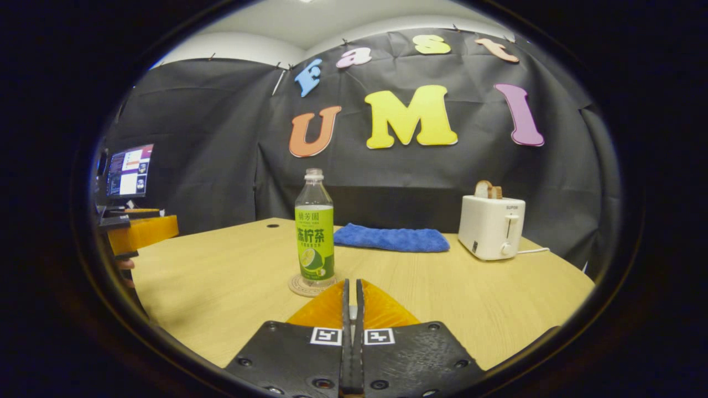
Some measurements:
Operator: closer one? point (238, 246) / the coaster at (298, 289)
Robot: coaster at (298, 289)
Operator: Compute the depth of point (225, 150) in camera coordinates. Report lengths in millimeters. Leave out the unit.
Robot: 813
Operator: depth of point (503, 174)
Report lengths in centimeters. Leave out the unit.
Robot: 42.4
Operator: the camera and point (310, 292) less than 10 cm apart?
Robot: Nope
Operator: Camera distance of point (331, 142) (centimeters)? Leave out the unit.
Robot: 74.0
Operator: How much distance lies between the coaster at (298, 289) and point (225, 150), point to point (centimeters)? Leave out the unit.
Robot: 105.7
